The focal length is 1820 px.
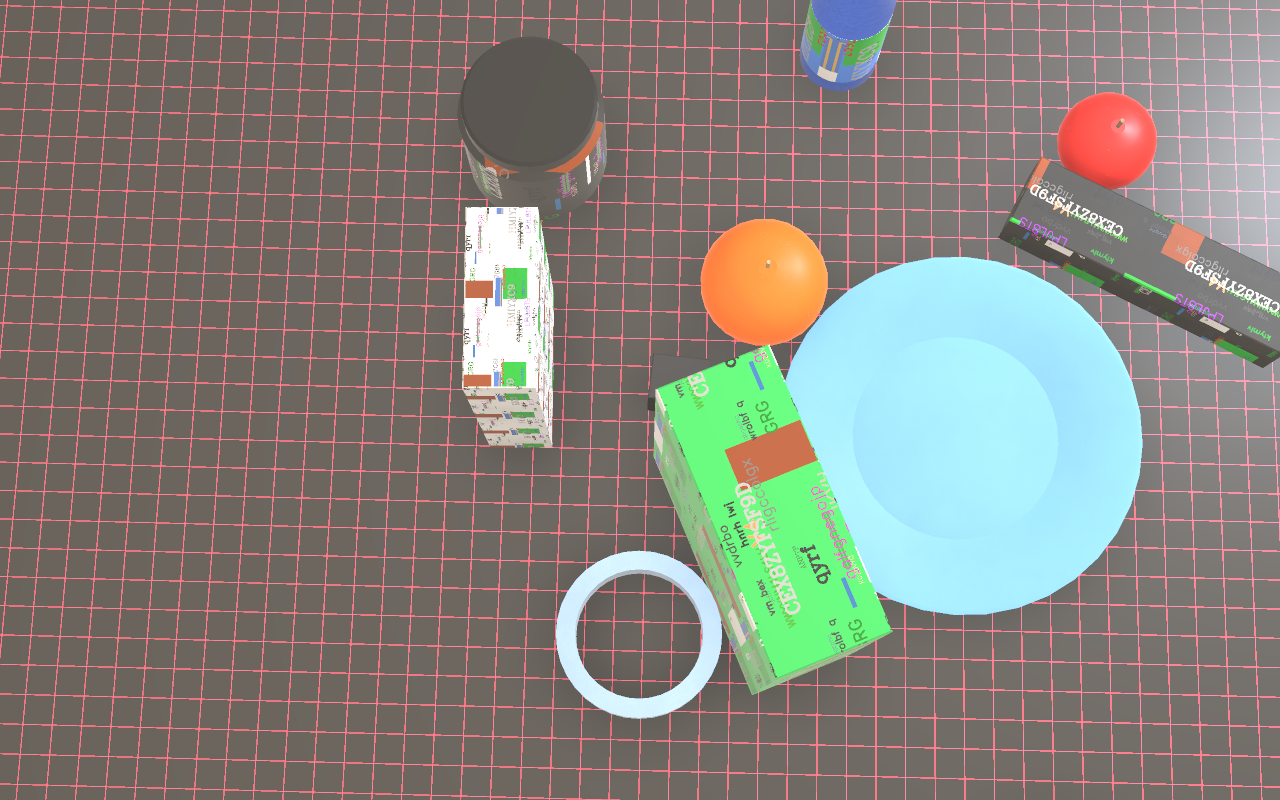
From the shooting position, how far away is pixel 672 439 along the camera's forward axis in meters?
0.94

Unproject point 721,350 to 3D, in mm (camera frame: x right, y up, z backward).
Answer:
(51, 31, -1134)

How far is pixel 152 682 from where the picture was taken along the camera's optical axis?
1.09 m

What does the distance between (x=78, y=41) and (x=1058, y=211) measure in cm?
63.3

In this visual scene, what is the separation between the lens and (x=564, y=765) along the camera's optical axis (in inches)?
42.68

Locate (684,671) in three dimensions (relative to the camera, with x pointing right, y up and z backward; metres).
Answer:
(0.027, -0.163, -1.095)

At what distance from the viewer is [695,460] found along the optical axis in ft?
3.00

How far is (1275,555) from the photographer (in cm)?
110.8

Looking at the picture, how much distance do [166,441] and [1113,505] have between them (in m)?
0.58

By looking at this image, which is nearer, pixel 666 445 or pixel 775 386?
pixel 775 386

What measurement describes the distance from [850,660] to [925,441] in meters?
0.14

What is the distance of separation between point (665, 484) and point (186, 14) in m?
0.44

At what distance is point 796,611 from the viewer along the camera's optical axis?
0.90 meters

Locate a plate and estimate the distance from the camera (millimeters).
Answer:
(969, 432), 1119 millimeters

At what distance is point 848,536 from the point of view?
906 millimetres

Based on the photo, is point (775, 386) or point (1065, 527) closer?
point (775, 386)

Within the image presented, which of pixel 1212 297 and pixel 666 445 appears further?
pixel 1212 297

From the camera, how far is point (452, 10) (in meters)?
1.18
